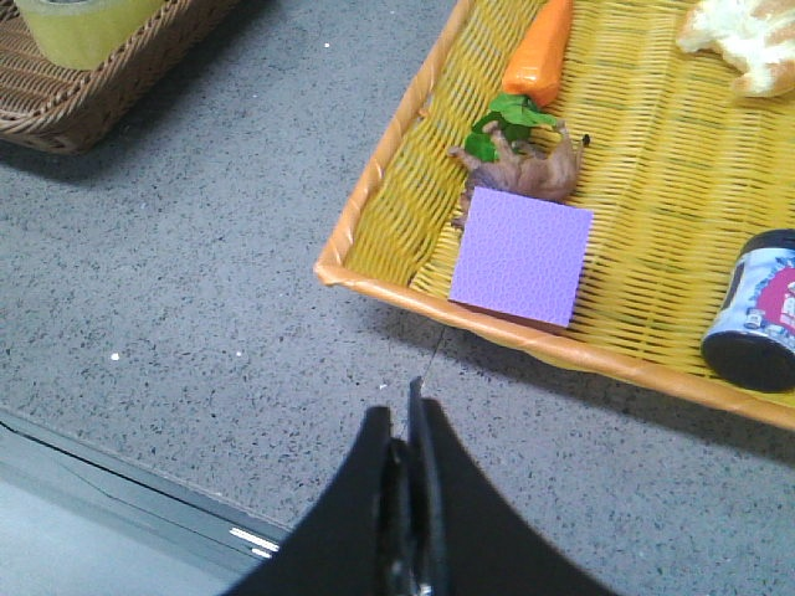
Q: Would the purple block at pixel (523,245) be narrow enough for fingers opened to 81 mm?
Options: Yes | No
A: Yes
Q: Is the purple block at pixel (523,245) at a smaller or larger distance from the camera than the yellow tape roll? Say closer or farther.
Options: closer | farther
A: closer
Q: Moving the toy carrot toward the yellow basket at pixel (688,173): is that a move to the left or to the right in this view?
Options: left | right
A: right
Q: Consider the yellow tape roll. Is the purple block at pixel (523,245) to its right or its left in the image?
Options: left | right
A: right
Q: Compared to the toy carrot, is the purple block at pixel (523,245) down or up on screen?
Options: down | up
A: down
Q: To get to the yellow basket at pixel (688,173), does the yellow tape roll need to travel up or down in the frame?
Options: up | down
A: down
